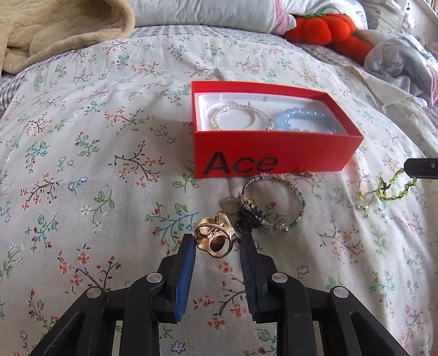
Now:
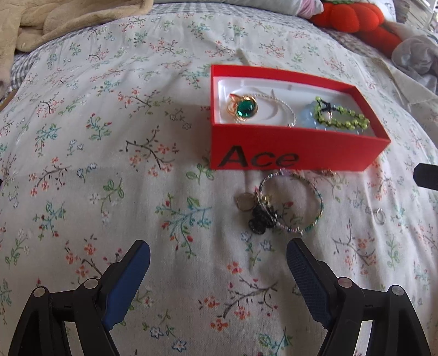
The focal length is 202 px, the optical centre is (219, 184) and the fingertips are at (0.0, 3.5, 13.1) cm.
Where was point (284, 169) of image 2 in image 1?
[265, 174]
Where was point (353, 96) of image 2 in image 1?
[325, 102]
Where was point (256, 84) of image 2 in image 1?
[233, 98]
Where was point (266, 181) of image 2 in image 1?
[248, 185]
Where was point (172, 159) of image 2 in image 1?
[159, 170]
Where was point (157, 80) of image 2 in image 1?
[141, 99]
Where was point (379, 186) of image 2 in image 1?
[358, 183]
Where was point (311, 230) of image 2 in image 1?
[296, 226]
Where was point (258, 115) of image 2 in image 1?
[236, 125]
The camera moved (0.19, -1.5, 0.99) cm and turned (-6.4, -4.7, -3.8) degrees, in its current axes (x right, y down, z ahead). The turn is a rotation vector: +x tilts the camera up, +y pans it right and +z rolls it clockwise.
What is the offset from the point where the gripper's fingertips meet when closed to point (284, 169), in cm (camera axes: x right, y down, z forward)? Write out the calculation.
Match in image 1: (265, 174)
Lens distortion: small
With the camera's turn undone = (265, 174) rotated by (6.4, 4.7, 3.8) degrees = (285, 154)
Parallax in y = 154 − 169 = -15 px
Pixels from centre = 154 − 184 = -30 px
Depth = (focal length × move down − pixels from centre × move ahead) / parallax = (202 × (-1.5) − (-30) × 0.99) / (-15) = (-303 − (-29.7)) / (-15) = -273.3 / (-15) = 18.2 cm
Right of the camera ≈ 6.1 cm
Down from the camera ≈ -1.4 cm
From the fingertips = (right, down, depth) − fingertips = (6.1, -1.4, 18.2) − (0.0, 3.5, 13.1) = (6.1, -4.9, 5.1) cm
Would closing now pinch that exact spot? no
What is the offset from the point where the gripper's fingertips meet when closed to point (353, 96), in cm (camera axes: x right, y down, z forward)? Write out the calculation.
Match in image 1: (325, 102)
Lens distortion: too large to triangulate
Depth by eye ≈ 19.1 cm
Right of the camera ≈ 16.5 cm
Down from the camera ≈ -10.9 cm
From the fingertips = (right, down, depth) − fingertips = (16.5, -10.9, 19.1) − (0.0, 3.5, 13.1) = (16.5, -14.4, 6.0) cm
Would closing now pinch that exact spot? no
